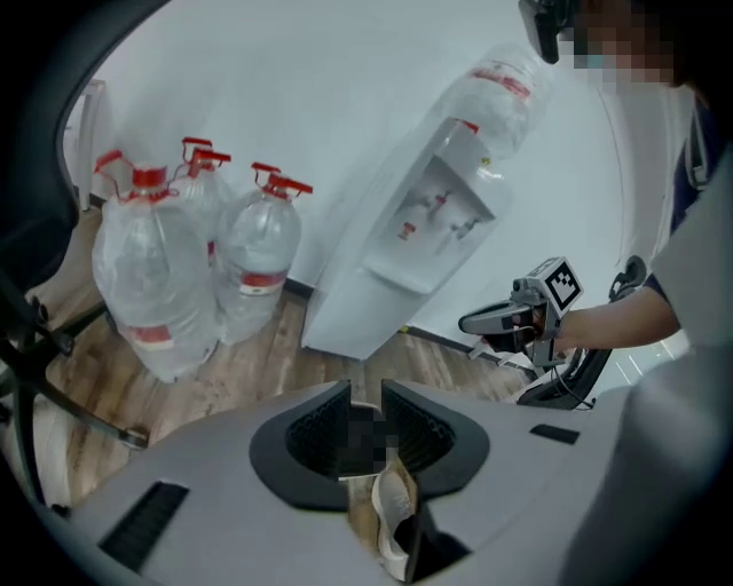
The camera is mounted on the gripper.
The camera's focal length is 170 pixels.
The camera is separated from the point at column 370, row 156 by forty-eight centimetres.
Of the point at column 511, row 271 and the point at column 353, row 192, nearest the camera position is the point at column 353, row 192.
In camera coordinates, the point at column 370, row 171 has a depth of fifty-one centimetres.
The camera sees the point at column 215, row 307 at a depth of forty-seven centimetres.
